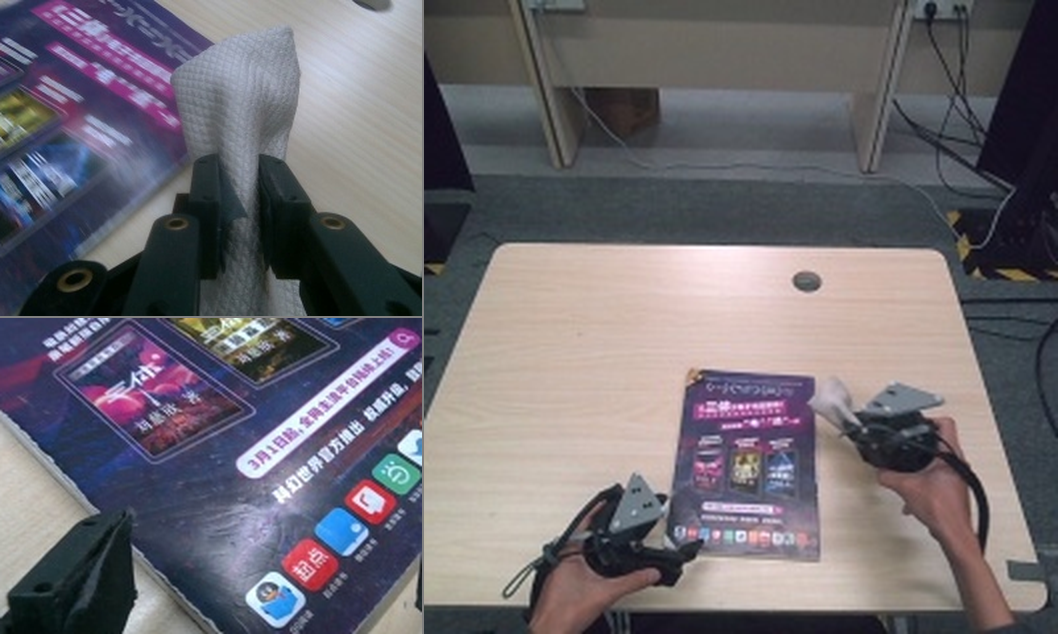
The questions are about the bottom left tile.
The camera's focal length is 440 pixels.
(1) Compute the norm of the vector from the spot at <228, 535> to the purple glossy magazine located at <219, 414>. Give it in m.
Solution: 0.046 metres
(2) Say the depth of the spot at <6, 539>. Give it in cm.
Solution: 13.5 centimetres
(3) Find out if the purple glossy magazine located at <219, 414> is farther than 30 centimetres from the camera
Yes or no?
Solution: No
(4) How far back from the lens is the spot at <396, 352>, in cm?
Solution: 16.7 centimetres
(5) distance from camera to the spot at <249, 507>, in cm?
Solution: 13.0 centimetres
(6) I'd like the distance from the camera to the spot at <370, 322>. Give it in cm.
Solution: 17.7 centimetres
